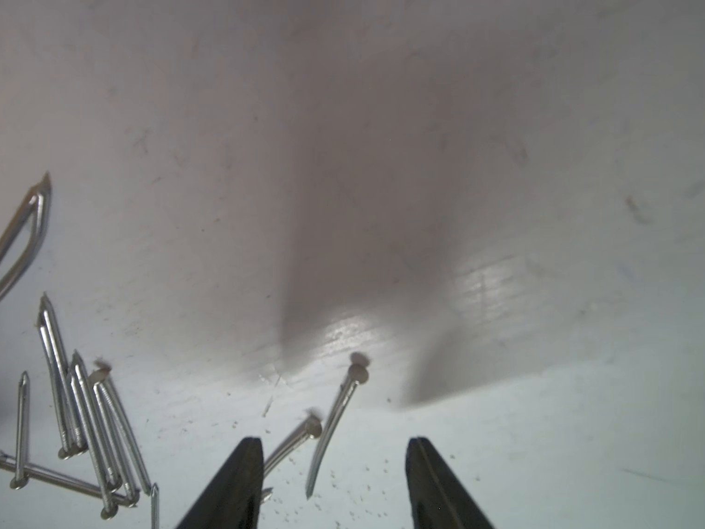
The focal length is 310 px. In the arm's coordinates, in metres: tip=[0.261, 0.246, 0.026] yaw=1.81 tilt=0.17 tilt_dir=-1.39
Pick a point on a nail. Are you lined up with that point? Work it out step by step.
Nail: pixel (358, 376)
Spot straight below the gripper: (343, 405)
Error right in the picture ≈ 0.005 m
Error up in the picture ≈ 0.013 m
Picture right, in the arm's axes = (cos(yaw), sin(yaw)) = (cos(1.81), sin(1.81)) = (-0.237, 0.972)
Picture up, in the arm's axes = (-sin(yaw), cos(yaw)) = (-0.972, -0.237)
Move = error right * picture right + error up * picture up = 0.005 * (-0.237, 0.972) + 0.013 * (-0.972, -0.237) = (-0.014, 0.002) m
Goal = tip + move = (0.261, 0.246) + (-0.014, 0.002) = (0.247, 0.248) m
Length of the move = sqrt((-0.014)^2 + 0.002^2) = 0.014 m
Lined up (within 0.02 m)? 0.014 < 0.02, so yes
